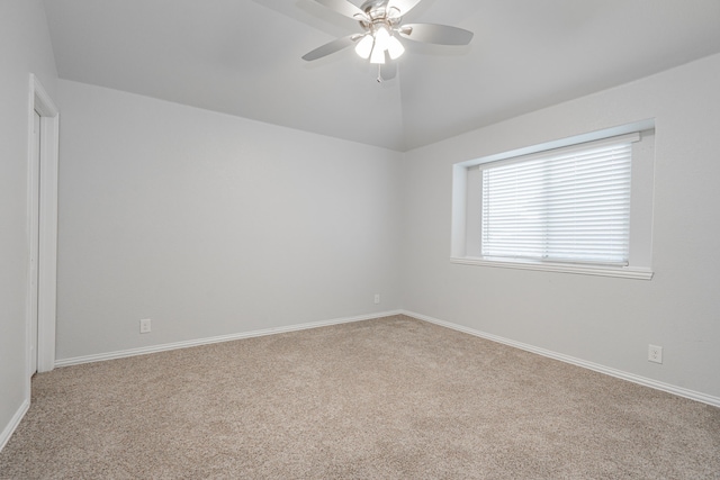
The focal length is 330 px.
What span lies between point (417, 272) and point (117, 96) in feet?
12.6

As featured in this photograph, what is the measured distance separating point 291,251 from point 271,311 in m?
0.74

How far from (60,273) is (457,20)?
3.88 meters

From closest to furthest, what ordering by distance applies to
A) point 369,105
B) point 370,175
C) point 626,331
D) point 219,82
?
1. point 626,331
2. point 219,82
3. point 369,105
4. point 370,175

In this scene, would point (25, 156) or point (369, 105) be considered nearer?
point (25, 156)

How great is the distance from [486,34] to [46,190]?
3766 mm

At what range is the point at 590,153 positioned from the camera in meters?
3.14

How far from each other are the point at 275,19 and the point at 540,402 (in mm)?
3478

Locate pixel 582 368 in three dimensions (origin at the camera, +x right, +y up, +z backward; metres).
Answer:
(1.93, -1.11, -2.88)

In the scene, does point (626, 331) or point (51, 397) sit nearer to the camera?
point (51, 397)

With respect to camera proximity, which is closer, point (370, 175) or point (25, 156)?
point (25, 156)

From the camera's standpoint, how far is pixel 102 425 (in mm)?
1943

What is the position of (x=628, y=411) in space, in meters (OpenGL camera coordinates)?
(1.74, -1.12, -2.16)

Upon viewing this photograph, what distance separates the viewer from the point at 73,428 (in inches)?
74.9

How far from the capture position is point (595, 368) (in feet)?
9.29

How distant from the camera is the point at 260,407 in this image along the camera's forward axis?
2180mm

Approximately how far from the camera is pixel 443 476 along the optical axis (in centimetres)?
155

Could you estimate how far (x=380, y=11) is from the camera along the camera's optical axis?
186 cm

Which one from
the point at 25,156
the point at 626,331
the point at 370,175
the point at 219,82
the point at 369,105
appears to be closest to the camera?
the point at 25,156

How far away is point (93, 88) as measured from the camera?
2.89 meters

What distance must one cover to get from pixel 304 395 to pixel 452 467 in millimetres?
1128

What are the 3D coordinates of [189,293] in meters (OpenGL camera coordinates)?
(-1.72, -0.54, -3.35)

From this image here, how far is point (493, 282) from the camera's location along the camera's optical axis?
145 inches
